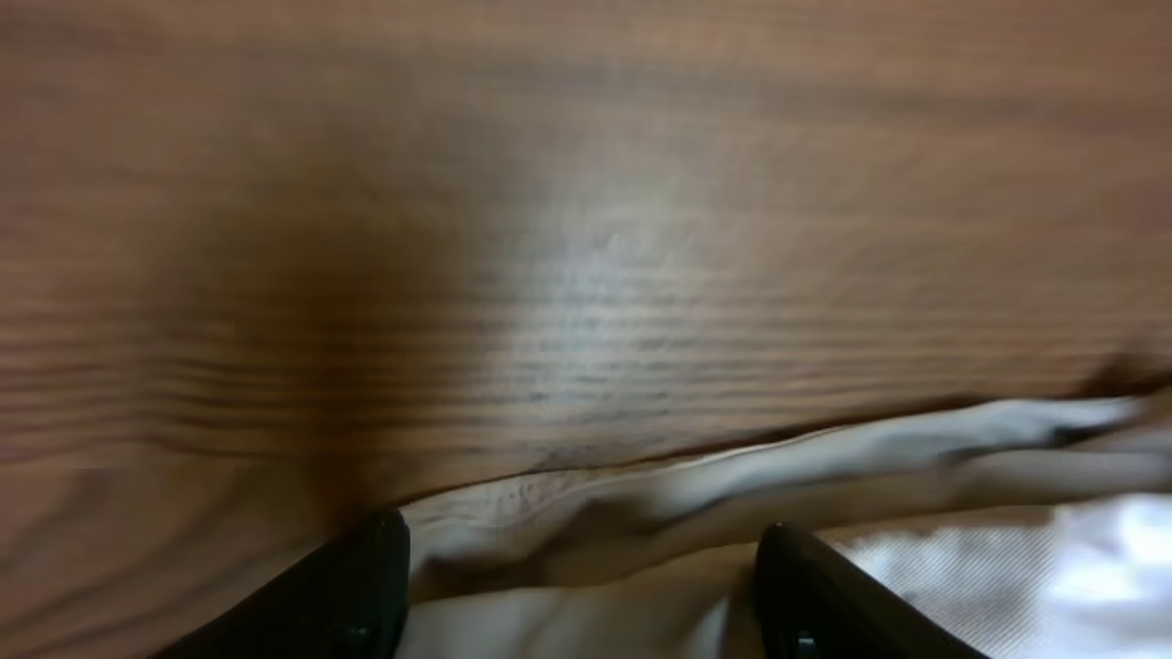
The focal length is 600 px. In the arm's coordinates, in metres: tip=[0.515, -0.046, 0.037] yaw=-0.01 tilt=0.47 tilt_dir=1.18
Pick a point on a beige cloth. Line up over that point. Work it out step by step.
Beige cloth: at (579, 564)
Going straight down, the gripper lands at: (548, 472)
Error right in the picture ≈ 0.006 m
Error up in the picture ≈ -0.021 m
Picture right, in the arm's axes = (cos(yaw), sin(yaw)) = (cos(-0.01), sin(-0.01)) = (1.000, -0.010)
Picture up, in the arm's axes = (-sin(yaw), cos(yaw)) = (0.010, 1.000)
Move = error right × picture right + error up × picture up = 0.006 × (1.000, -0.010) + (-0.021) × (0.010, 1.000) = (0.006, -0.021) m
New position = tip + move = (0.515, -0.046) + (0.006, -0.021) = (0.521, -0.067) m
Distance to move = √(0.006² + (-0.021)²) = 0.022 m
Lined up already (within 0.02 m)? 0.022 ≥ 0.02, so no
